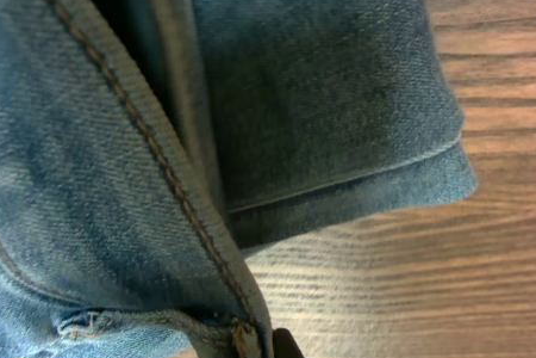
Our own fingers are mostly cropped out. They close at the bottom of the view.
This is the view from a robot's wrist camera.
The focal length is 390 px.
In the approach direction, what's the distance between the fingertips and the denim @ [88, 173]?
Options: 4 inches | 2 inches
2 inches
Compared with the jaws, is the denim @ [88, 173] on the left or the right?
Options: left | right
left
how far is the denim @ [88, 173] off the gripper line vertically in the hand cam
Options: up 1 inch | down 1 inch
up 1 inch
